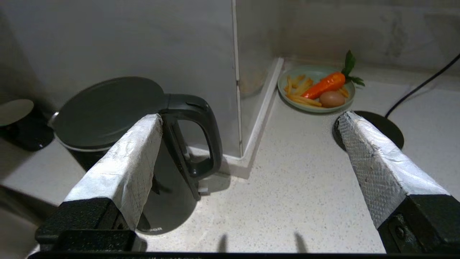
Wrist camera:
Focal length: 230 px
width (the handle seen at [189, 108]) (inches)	3
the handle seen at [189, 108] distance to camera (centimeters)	28
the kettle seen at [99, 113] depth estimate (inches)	10
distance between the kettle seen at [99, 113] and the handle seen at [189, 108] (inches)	4
